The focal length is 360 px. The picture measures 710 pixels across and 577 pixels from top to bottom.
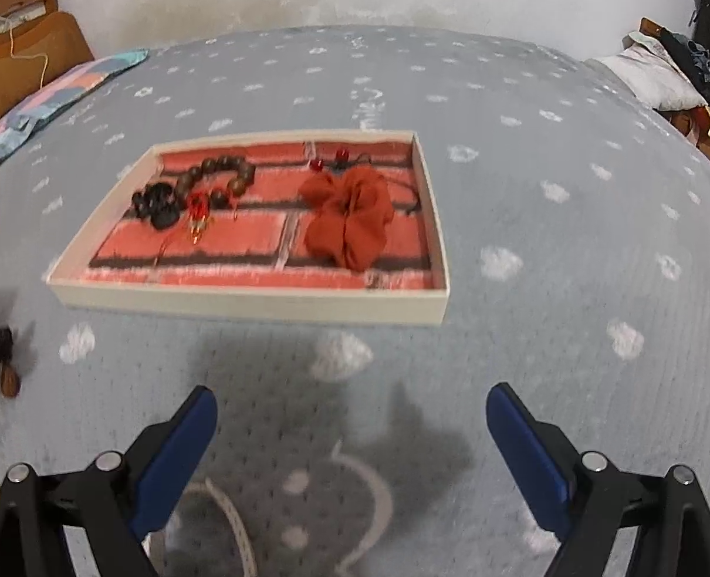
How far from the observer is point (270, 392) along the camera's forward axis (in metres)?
0.210

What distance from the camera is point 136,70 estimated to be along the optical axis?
89.5 centimetres

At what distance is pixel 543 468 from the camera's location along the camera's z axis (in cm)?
7.3

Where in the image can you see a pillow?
[648,69]

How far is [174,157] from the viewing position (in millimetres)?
397

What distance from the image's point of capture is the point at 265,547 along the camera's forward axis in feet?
0.480

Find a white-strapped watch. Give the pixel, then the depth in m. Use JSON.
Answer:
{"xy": [231, 556], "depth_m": 0.141}

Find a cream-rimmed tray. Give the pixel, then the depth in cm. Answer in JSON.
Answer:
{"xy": [254, 304], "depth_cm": 23.1}

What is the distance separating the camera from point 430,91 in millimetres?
577

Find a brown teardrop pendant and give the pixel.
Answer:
[7,362]

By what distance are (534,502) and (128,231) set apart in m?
0.395

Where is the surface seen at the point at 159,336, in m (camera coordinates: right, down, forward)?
(-0.143, 0.036, 0.237)

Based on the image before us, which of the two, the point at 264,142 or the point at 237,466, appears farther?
the point at 264,142

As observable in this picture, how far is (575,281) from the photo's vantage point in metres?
0.268

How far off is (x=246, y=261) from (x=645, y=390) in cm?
33.2

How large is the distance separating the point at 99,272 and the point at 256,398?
0.707ft

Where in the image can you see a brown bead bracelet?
(219, 178)

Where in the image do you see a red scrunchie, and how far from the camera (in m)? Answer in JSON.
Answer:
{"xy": [349, 222], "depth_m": 0.257}

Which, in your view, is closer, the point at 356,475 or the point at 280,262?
the point at 356,475

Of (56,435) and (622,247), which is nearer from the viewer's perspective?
(56,435)

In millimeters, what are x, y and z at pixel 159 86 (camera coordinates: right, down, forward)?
(-485, -503, 704)

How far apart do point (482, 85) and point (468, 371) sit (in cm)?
64.8

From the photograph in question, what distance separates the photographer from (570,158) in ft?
1.391
